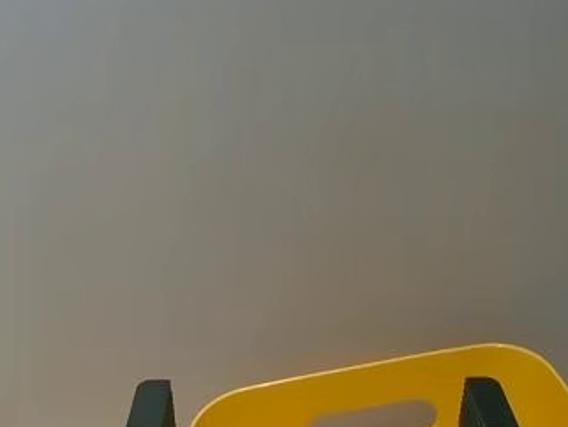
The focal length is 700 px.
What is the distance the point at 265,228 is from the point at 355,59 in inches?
4.04

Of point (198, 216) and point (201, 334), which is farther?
point (201, 334)

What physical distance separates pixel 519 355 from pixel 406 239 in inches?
3.64

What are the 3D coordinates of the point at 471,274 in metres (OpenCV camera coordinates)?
(0.105, 0.034, 0.388)

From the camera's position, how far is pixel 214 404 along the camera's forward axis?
388mm

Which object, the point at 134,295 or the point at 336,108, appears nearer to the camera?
the point at 336,108

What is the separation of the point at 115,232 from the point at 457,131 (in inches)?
7.46

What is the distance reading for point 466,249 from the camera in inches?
14.99

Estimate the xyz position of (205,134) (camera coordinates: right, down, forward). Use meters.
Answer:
(-0.040, -0.039, 0.355)

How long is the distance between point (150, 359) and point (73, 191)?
0.118 m

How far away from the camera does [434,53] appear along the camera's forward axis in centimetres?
33.2

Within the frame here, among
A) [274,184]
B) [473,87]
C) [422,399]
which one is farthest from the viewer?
[422,399]

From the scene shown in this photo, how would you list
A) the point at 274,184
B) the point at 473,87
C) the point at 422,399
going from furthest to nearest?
the point at 422,399
the point at 274,184
the point at 473,87

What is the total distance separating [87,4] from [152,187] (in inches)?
3.79

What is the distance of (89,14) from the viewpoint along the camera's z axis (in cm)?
32.9

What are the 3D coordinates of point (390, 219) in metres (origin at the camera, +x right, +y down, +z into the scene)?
(0.057, 0.004, 0.373)

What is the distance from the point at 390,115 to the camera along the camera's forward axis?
0.347m

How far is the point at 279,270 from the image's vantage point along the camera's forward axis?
1.282ft

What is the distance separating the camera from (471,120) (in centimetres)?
34.6

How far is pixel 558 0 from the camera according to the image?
12.55 inches

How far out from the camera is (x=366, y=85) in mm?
340

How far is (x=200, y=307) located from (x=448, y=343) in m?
0.150

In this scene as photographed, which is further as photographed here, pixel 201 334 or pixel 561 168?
pixel 201 334
